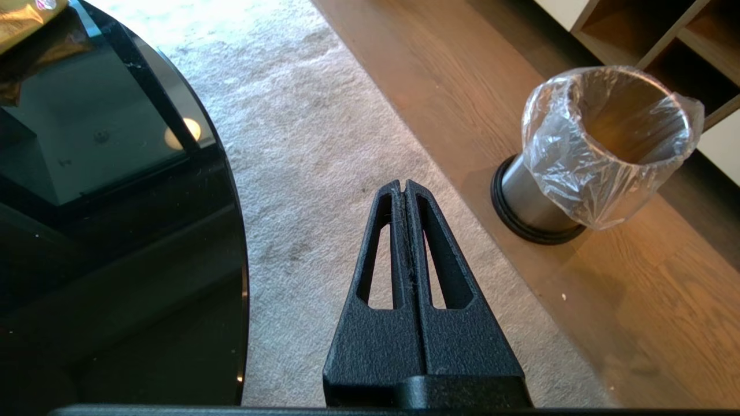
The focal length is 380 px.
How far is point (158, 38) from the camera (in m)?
1.000
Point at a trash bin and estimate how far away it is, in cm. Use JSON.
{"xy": [601, 149], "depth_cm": 54.7}
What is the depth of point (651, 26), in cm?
91.8
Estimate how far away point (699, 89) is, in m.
0.824
